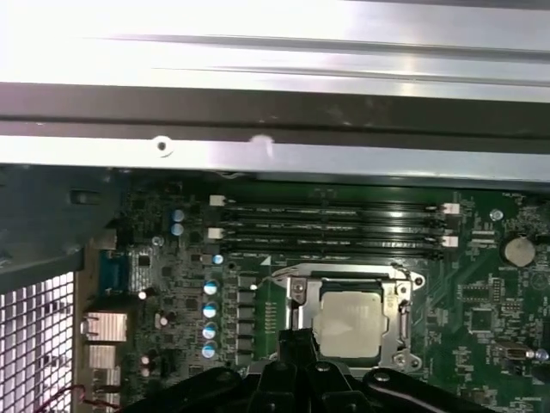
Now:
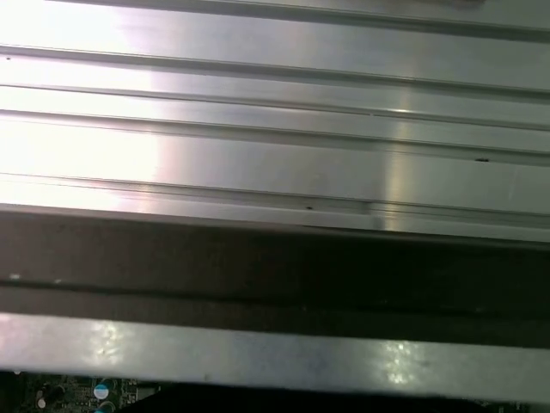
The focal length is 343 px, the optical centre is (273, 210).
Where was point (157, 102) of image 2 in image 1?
[232, 75]
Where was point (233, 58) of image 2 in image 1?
[296, 34]
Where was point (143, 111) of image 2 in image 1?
[221, 83]
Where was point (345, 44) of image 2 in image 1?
[391, 18]
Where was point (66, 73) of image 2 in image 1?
[153, 52]
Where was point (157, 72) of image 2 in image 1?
[232, 49]
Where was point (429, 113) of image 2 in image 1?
[464, 75]
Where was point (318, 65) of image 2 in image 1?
[369, 38]
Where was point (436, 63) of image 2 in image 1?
[469, 32]
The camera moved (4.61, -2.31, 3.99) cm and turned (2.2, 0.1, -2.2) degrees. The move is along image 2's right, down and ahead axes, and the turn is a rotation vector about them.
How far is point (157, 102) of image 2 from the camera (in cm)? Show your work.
In image 1: (232, 75)
Lens distortion: small
With the camera's turn undone = (232, 75) rotated by (-2.2, -0.1, 2.2) degrees = (237, 89)
Disparity in x = 237 - 157 = 80 px
Pixels from centre = 237 - 273 = -36 px
Depth = (focal length * move right - pixels from centre * move ahead) / disparity = (343 * 4.61 - (-36) * 3.99) / 80 = (1581.23 - (-143.64)) / 80 = 1724.87 / 80 = 21.6 cm
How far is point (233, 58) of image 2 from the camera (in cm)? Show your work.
In image 1: (296, 34)
Lens distortion: small
With the camera's turn undone = (296, 34) rotated by (-2.2, -0.1, 2.2) degrees = (301, 51)
Disparity in x = 301 - 233 = 68 px
Pixels from centre = 301 - 273 = 28 px
Depth = (focal length * move right - pixels from centre * move ahead) / disparity = (343 * 4.61 - 28 * 3.99) / 68 = (1581.23 - 111.72) / 68 = 1469.51 / 68 = 21.6 cm
